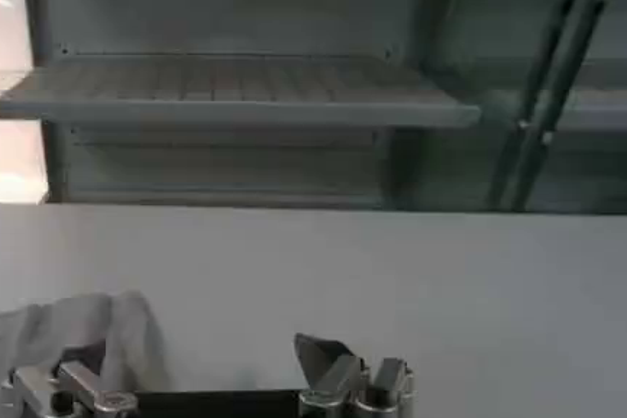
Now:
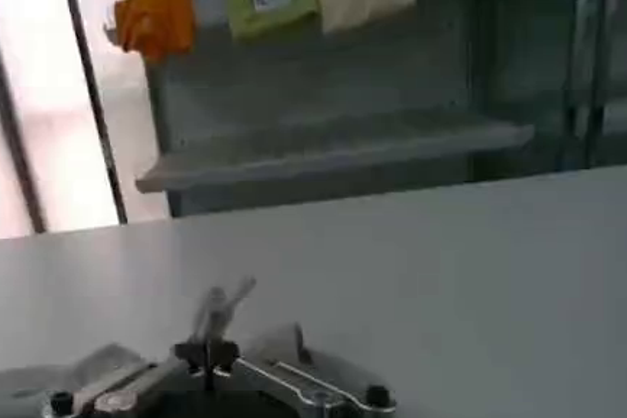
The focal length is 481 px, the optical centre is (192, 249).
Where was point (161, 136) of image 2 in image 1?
[36, 39]
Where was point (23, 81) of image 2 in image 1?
out of view
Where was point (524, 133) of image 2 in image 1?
[469, 115]
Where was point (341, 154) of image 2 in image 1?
[258, 103]
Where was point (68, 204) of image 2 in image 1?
out of view
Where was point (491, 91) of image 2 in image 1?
[431, 49]
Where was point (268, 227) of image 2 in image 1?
[137, 263]
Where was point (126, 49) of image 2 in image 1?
out of view
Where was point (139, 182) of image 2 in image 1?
out of view
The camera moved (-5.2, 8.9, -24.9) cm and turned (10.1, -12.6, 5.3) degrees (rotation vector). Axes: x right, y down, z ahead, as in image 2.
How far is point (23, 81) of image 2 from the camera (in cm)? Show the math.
Same point in image 1: out of view, so can't triangulate
Estimated depth ≈ 183.8 cm
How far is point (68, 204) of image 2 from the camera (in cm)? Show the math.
Same point in image 1: out of view, so can't triangulate
Estimated depth ≈ 199.0 cm
